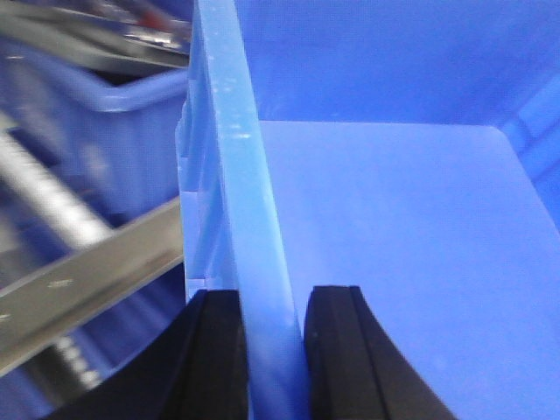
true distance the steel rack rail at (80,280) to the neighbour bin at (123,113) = 0.172m.
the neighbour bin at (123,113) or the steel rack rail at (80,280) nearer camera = The neighbour bin.
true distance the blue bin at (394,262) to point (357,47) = 0.157m.
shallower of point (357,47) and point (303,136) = Point (357,47).
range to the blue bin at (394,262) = 0.322m.
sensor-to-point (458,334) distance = 0.302m.
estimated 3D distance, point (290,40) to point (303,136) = 0.095m.
